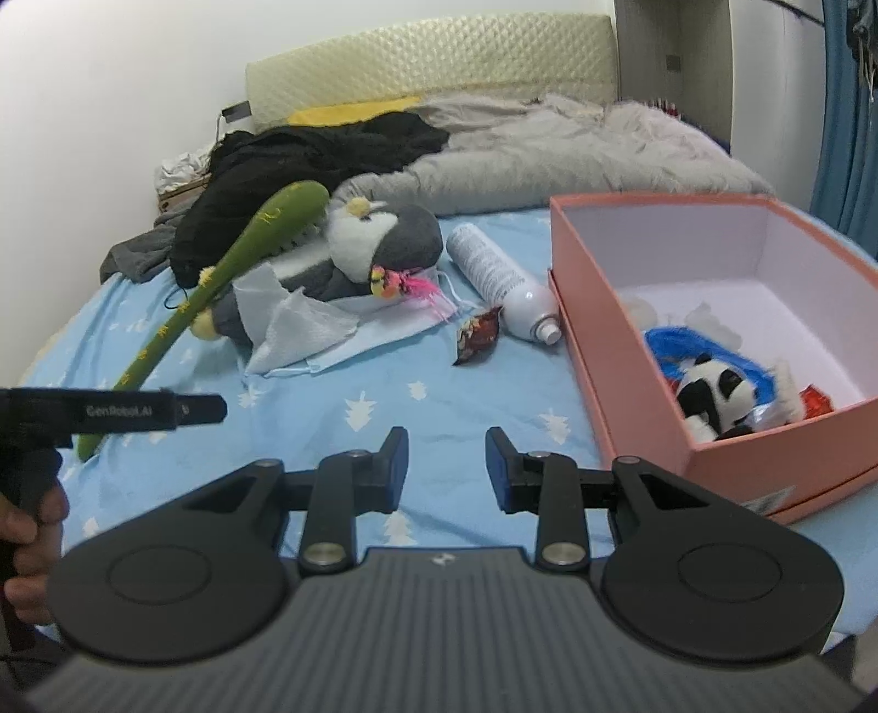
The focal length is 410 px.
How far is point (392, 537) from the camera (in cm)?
24.8
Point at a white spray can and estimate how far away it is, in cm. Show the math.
Pixel: (498, 278)
Endpoints: (485, 301), (524, 270)
Apparent size = √((524 - 485)² + (301 - 270)²) = 50 px
True size ≈ 5.3 cm
Distance from the camera = focal length × true size / apparent size = 410 × 5.3 / 50 = 43.5 cm
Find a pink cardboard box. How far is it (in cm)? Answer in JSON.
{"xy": [763, 283], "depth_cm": 41.8}
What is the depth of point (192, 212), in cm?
63.1
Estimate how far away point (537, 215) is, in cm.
64.8
